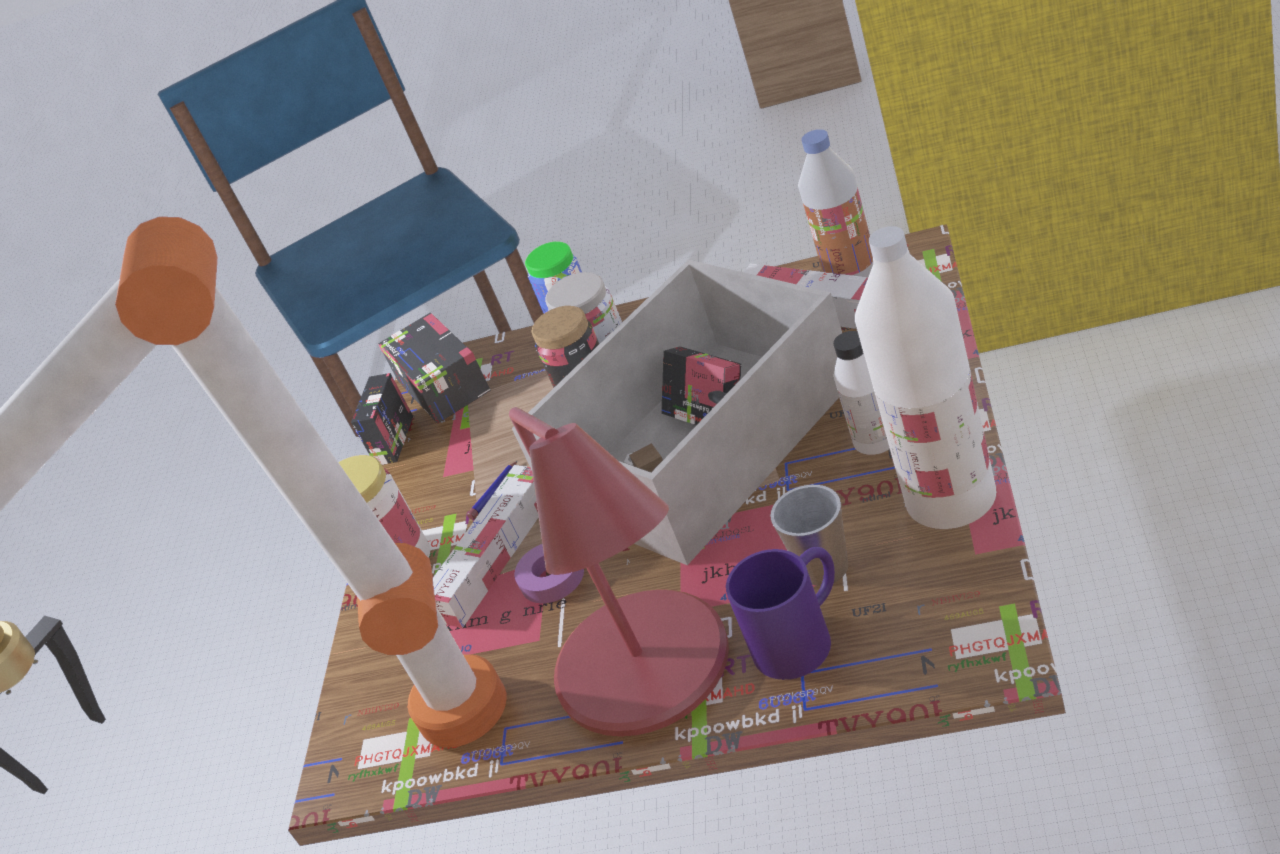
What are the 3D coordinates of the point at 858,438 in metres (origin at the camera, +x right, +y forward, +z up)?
(0.223, 1.542, -0.012)

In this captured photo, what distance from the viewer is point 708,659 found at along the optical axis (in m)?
1.384

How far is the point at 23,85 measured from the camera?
5.661 m

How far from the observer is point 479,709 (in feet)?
4.609

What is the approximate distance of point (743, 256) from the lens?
332.3 centimetres

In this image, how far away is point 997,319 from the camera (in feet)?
9.120

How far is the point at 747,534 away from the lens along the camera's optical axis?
151.8 cm

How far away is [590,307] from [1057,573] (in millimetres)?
1051

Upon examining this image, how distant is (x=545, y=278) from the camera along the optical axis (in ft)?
5.901

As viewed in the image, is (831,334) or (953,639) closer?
(953,639)

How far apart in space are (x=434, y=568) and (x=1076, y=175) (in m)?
1.478

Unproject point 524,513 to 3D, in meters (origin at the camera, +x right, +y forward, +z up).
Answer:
(-0.123, 1.613, -0.092)

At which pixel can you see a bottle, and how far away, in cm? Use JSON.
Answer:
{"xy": [858, 395], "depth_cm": 149.9}

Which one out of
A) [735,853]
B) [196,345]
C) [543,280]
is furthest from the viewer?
[735,853]

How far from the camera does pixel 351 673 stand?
5.060 feet

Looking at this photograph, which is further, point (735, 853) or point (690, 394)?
point (735, 853)

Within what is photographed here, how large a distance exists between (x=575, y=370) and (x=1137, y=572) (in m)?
1.142

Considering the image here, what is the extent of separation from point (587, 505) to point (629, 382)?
1.864 ft
